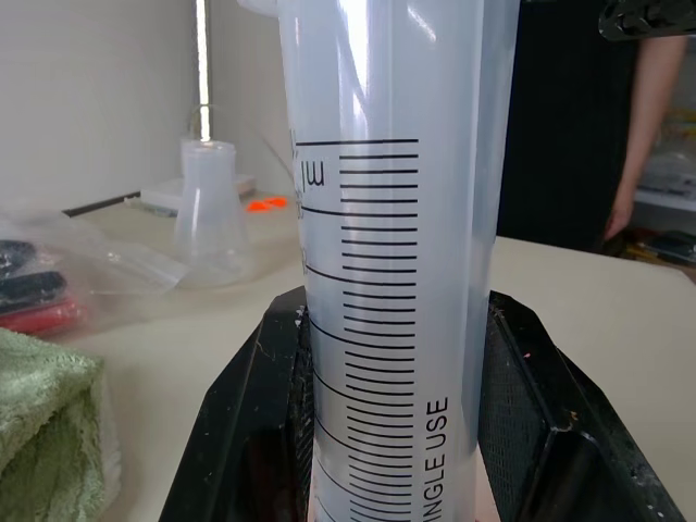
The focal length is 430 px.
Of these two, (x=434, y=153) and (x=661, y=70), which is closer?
(x=434, y=153)

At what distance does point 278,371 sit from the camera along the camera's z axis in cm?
6.6

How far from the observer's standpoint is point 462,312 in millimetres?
70

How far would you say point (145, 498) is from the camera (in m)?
0.21

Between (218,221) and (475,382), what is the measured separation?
14.58 inches

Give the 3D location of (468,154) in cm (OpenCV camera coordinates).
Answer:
(1.8, -1.6, 6.3)

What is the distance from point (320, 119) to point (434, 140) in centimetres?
1.7

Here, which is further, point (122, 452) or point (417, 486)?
point (122, 452)

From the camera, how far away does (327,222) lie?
0.07 meters

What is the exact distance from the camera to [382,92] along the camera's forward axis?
0.197 feet

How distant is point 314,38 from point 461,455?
0.250 ft

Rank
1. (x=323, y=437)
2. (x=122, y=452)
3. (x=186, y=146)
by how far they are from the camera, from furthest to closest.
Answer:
1. (x=186, y=146)
2. (x=122, y=452)
3. (x=323, y=437)

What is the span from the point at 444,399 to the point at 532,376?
0.054 ft

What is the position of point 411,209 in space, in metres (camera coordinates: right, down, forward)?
(0.009, -0.008, 0.063)

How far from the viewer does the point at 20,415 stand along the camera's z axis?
7.70 inches

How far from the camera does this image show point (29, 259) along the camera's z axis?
308mm

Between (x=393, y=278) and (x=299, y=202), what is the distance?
0.81 inches

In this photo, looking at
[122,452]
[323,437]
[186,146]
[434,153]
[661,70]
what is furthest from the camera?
[661,70]

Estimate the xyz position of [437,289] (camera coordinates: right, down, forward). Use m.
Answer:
(0.014, 0.004, 0.067)

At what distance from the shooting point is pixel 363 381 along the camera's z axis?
0.240ft

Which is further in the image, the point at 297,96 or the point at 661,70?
the point at 661,70

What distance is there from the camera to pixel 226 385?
0.215 ft
